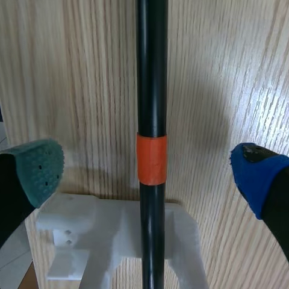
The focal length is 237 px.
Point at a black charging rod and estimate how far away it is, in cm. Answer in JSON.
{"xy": [152, 72], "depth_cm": 8.8}
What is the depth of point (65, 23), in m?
0.101
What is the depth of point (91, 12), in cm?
9.9
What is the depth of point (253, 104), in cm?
11.8
